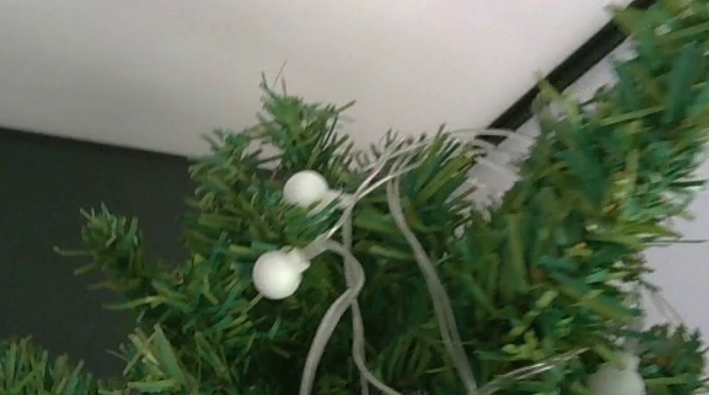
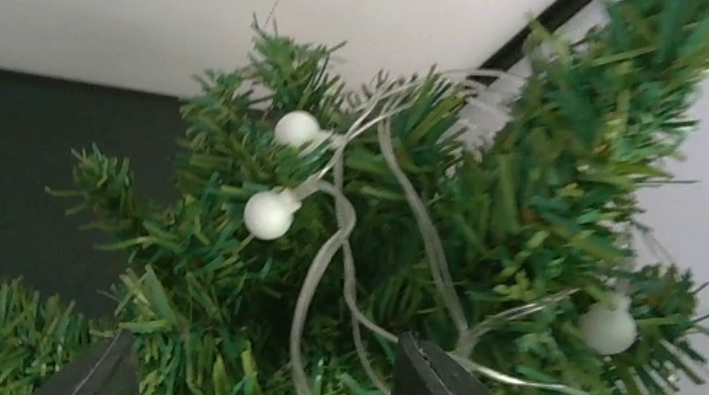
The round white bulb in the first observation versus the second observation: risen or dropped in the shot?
Dropped
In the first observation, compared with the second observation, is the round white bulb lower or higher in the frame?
Lower
